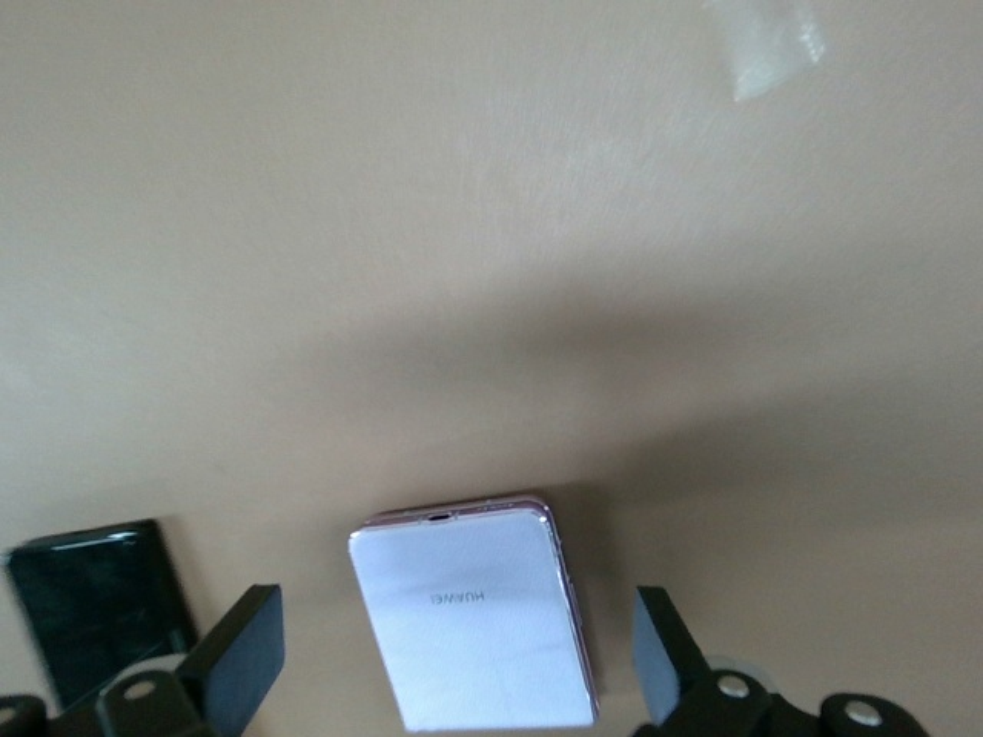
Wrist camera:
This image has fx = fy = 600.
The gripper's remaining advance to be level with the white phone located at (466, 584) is 4.1 cm.
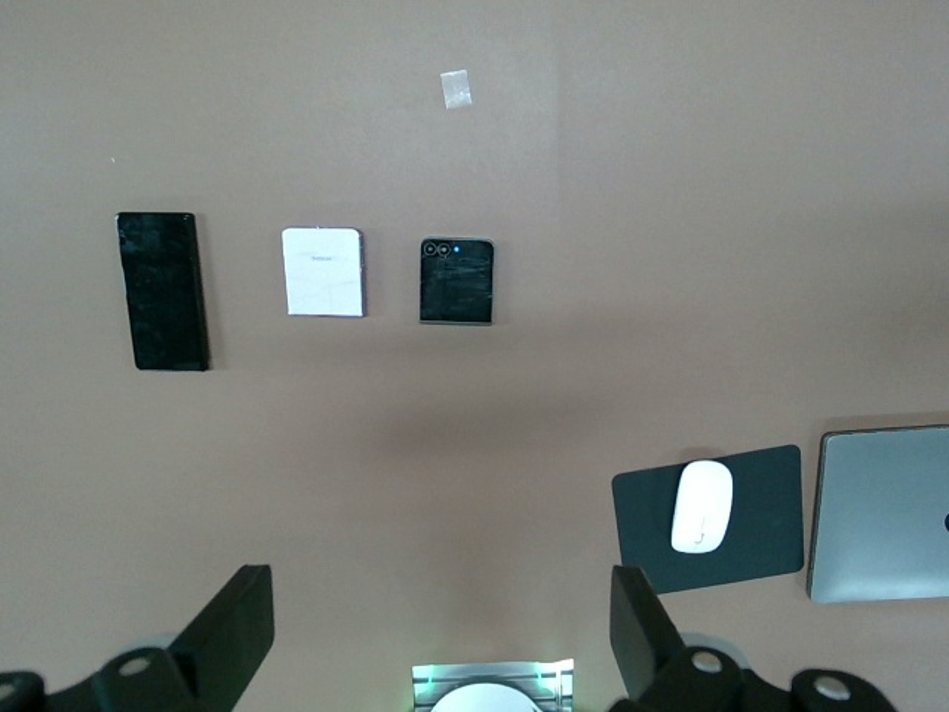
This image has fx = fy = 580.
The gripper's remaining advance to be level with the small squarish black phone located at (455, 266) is 40.9 cm.
